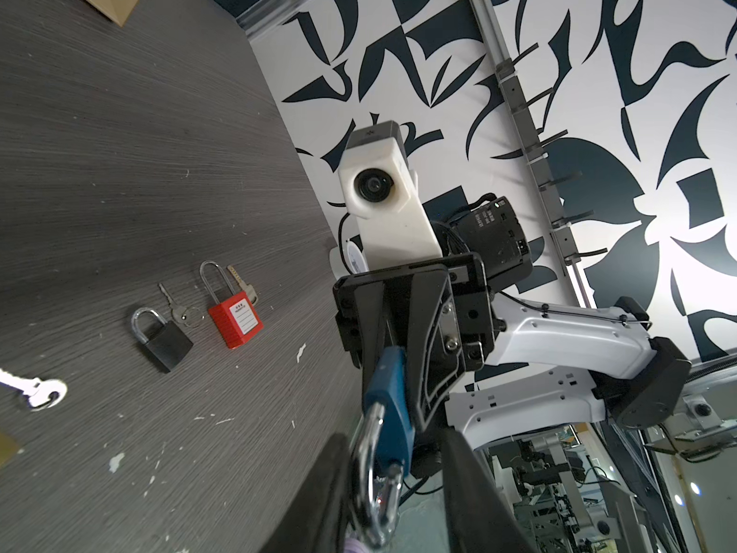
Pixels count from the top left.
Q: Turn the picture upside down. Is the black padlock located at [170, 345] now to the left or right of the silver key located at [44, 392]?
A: Left
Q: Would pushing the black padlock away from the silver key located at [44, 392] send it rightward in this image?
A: Yes
